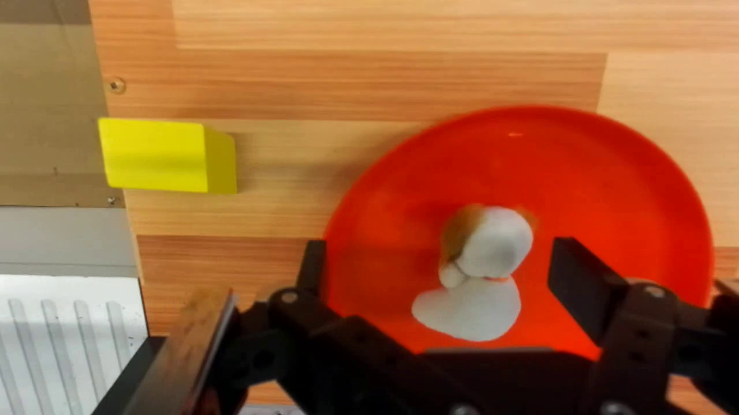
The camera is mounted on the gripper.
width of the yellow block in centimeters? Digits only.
3.0
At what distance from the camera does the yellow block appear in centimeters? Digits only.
18.1
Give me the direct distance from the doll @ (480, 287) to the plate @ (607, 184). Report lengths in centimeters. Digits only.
8.1
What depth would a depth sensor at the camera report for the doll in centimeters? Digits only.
19.6
